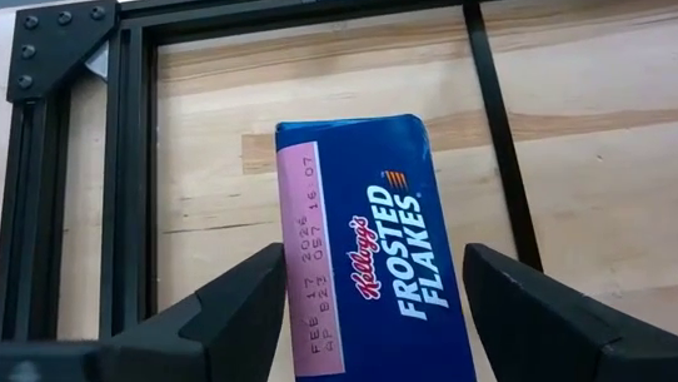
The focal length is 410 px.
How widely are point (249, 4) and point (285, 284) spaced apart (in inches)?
7.98

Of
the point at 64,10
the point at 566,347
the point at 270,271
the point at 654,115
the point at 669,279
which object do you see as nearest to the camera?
the point at 566,347

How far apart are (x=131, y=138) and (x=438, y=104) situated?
0.172 meters

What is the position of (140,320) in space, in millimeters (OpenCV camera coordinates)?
(-100, 65, 204)

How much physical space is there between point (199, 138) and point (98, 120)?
0.200ft

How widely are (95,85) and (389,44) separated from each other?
17.8 centimetres

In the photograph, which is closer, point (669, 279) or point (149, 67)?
point (669, 279)

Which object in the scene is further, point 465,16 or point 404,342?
point 465,16

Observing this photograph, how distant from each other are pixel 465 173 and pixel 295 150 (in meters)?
0.141

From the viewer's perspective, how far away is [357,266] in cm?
9.3

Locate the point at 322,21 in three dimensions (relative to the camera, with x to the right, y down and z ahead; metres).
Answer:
(-0.010, -0.104, 0.250)

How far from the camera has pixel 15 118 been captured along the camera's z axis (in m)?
0.226

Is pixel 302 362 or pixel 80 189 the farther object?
pixel 80 189

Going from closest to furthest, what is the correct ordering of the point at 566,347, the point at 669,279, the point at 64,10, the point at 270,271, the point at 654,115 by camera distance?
the point at 566,347
the point at 270,271
the point at 669,279
the point at 654,115
the point at 64,10

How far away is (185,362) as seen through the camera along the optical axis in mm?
53

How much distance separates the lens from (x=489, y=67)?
0.233 meters

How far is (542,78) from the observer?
22.9 cm

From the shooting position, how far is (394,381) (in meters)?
0.086

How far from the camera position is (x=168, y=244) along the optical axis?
0.733 feet

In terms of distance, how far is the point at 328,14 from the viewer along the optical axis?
0.250m

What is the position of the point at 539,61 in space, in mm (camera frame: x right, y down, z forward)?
(116, -74, 232)

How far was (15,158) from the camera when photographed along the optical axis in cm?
22.2

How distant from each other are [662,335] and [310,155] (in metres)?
0.076
